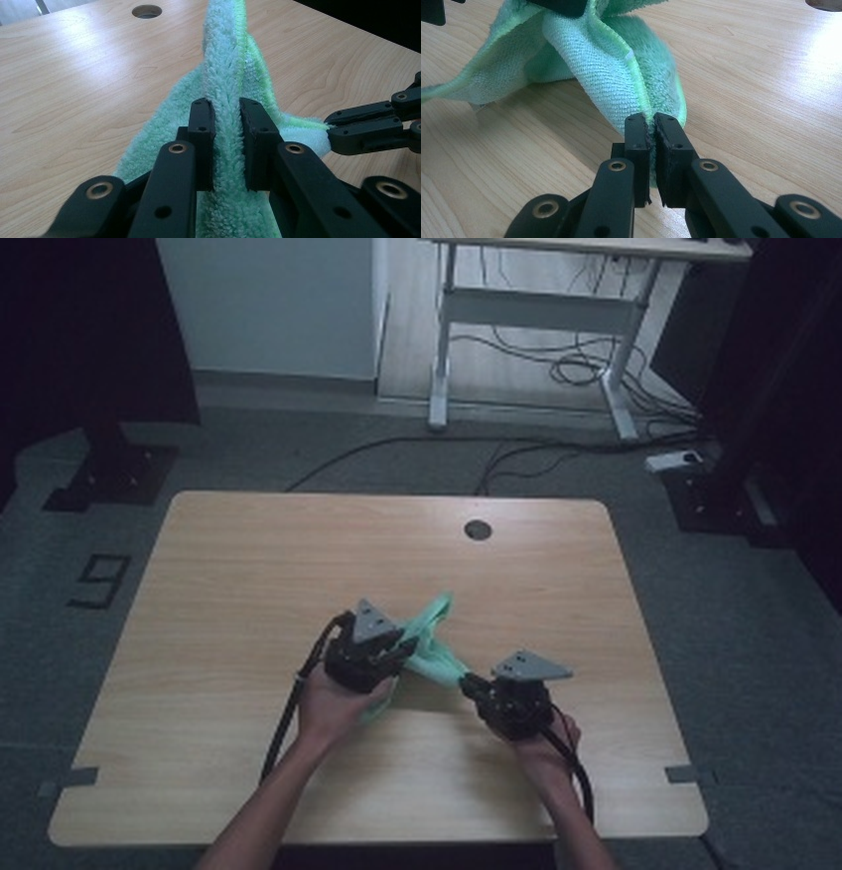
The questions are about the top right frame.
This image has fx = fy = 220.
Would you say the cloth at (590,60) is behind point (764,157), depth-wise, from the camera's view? no
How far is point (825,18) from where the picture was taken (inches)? 10.1 in
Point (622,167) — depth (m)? 0.069 m
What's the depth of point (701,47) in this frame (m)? 0.237 m
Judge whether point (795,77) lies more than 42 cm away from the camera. no
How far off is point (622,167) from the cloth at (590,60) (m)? 0.055 m
